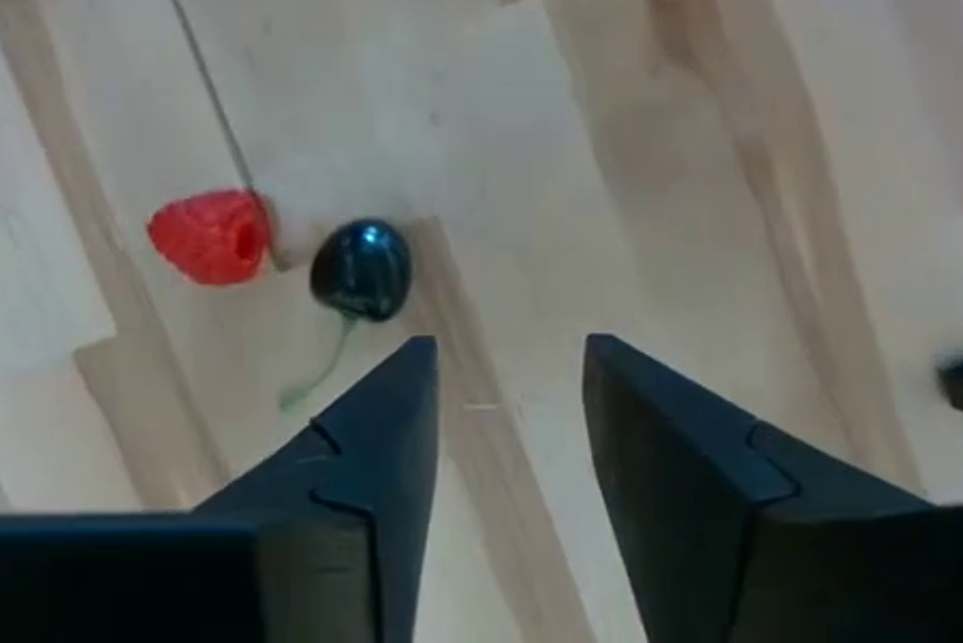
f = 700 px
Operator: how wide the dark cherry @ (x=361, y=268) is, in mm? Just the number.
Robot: 23
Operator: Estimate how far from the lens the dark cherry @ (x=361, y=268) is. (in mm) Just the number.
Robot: 162
